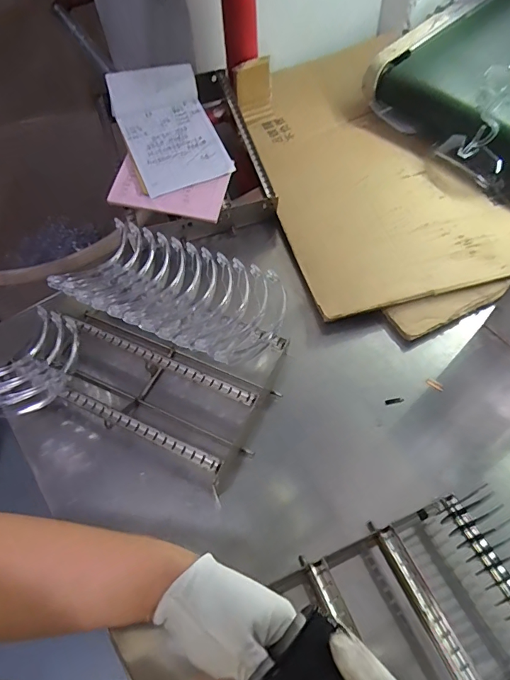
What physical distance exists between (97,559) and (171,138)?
64.5cm

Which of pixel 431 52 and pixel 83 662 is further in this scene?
pixel 431 52

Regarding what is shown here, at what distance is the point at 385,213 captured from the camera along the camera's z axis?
72.4 cm

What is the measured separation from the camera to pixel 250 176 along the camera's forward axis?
764 mm

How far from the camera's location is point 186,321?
1.781 ft

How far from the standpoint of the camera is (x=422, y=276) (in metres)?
0.653

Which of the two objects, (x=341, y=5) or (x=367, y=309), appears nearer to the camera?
(x=367, y=309)

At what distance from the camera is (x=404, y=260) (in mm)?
673

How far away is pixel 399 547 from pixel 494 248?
0.474 m

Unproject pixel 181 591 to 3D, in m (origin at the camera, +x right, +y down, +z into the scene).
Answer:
(-0.050, 0.172, 0.296)

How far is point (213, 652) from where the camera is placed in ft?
0.922

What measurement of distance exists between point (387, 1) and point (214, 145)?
57.3 centimetres

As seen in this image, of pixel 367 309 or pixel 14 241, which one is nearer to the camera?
pixel 367 309

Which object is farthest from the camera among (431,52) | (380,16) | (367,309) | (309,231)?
(380,16)

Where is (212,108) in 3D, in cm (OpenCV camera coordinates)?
(-8.4, -46.0, 85.9)

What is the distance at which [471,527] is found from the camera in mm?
511

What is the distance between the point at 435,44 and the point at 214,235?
1.873 ft

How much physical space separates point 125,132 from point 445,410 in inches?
29.84

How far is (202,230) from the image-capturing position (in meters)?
0.734

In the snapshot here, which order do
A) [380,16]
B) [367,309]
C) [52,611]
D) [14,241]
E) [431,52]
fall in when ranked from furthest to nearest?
[14,241]
[380,16]
[431,52]
[367,309]
[52,611]

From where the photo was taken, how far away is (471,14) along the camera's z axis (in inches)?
32.79

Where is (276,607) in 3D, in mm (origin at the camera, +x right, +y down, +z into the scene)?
(15, 182, 294)

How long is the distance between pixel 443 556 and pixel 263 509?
223 millimetres
